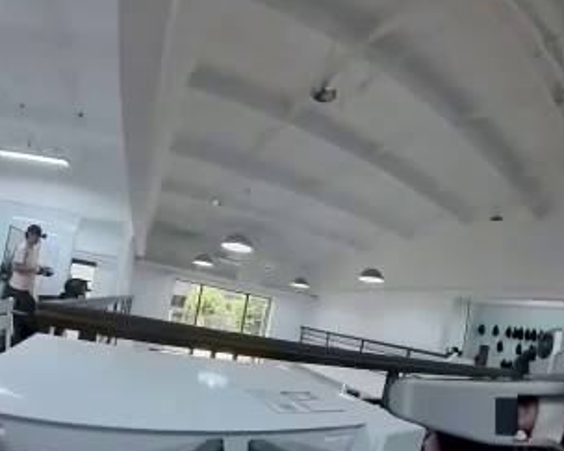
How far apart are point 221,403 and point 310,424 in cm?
8.9

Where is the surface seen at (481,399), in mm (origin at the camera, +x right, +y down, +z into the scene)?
(128, 96, 135)

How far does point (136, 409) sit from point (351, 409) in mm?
240

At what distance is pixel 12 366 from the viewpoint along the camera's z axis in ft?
0.55

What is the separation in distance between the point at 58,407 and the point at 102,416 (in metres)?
0.04

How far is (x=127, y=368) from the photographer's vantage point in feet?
0.88

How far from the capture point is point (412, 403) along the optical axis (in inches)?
6.31

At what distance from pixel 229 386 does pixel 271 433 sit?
0.11 metres

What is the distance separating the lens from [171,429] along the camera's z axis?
0.500 feet

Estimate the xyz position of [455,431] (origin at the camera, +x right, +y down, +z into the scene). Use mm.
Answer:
(118, 121, 136)

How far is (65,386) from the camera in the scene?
16.8 cm

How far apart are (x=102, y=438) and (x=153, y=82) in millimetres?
1667

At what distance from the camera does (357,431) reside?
0.772 feet

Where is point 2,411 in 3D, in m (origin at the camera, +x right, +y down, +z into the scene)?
(-0.175, 0.105, 0.096)

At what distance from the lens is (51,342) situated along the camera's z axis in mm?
291

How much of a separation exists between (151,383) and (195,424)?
3.96 inches

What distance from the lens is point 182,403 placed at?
0.667 ft

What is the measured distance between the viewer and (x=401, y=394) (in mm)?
166
